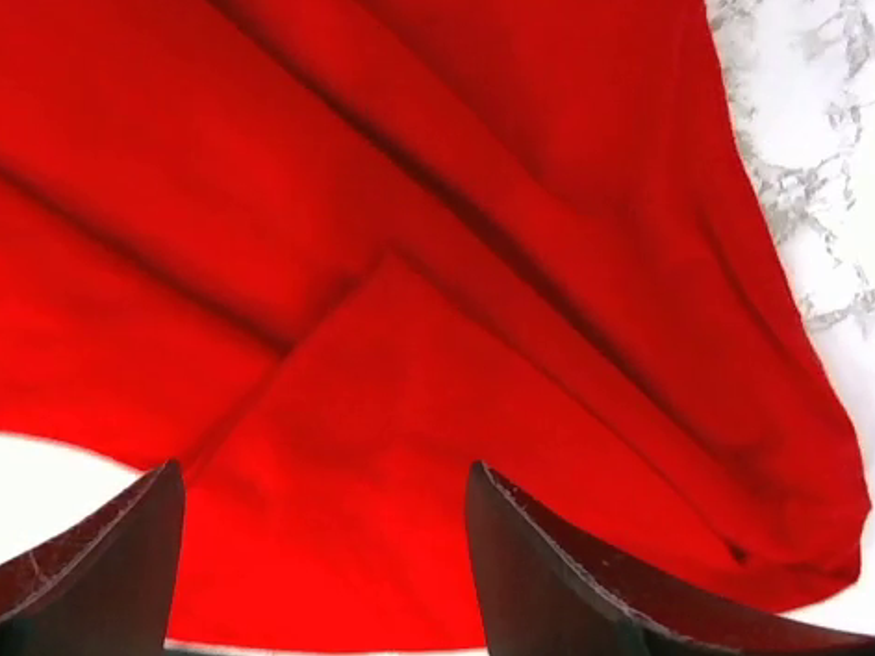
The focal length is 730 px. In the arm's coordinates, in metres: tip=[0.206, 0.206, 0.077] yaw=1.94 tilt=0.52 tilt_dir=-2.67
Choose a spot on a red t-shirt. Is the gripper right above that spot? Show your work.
Red t-shirt: pixel (329, 223)
Going straight down, the gripper lands at: (337, 378)
Gap right in the image ≈ -0.002 m
Gap up in the image ≈ 0.045 m
Image right, in the arm's axes = (cos(yaw), sin(yaw)) = (cos(1.94), sin(1.94)) = (-0.361, 0.933)
Image up, in the arm's axes = (-sin(yaw), cos(yaw)) = (-0.933, -0.361)
Move = gap right × image right + gap up × image up = -0.002 × (-0.361, 0.933) + 0.045 × (-0.933, -0.361) = (-0.041, -0.018) m
Goal = tip + move = (0.206, 0.206) + (-0.041, -0.018) = (0.165, 0.188) m
Distance to move = √((-0.041)² + (-0.018)²) = 0.045 m
Lined up (within 0.02 m)? 0.045 ≥ 0.02, so no
